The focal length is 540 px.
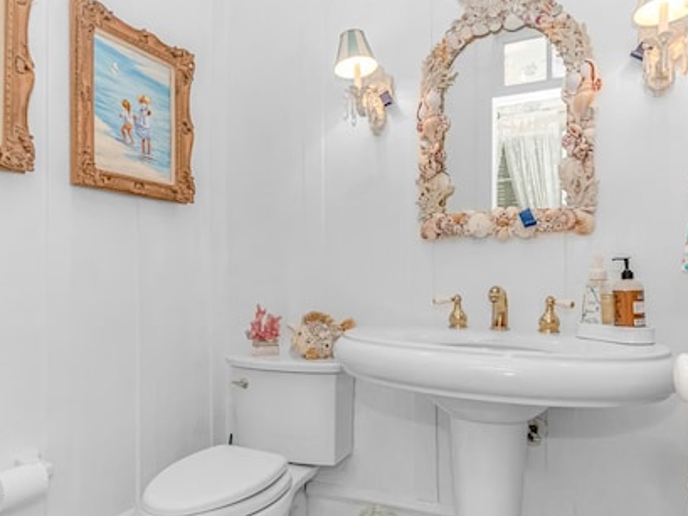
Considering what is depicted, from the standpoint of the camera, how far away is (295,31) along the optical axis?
6.67ft

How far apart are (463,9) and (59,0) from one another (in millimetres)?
1210

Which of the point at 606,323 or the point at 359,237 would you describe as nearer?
the point at 606,323

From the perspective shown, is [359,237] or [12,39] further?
[359,237]

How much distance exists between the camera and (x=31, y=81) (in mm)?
1420

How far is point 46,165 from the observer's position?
1488mm

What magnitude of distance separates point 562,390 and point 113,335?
129 centimetres

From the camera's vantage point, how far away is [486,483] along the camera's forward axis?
4.40 ft

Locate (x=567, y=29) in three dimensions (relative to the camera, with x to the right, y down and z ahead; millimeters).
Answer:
(667, -680, 1621)

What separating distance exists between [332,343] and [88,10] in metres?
1.26

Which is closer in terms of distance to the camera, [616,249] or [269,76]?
[616,249]

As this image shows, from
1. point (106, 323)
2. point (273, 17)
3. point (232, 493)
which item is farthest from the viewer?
point (273, 17)

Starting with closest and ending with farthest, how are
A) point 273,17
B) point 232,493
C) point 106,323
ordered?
point 232,493 → point 106,323 → point 273,17

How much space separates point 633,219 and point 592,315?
31 centimetres

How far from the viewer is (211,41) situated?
212 cm

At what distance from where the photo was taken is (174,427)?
1877mm

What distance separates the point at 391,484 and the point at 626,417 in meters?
0.79

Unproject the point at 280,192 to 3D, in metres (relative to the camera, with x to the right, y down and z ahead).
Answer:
(-0.24, -0.24, 2.03)

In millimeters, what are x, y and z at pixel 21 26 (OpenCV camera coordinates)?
(-828, -594, 1402)

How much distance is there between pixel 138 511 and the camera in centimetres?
134

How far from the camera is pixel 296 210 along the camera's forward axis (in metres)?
2.00

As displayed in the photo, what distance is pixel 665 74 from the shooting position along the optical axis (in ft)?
4.88

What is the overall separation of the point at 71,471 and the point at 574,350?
141 cm
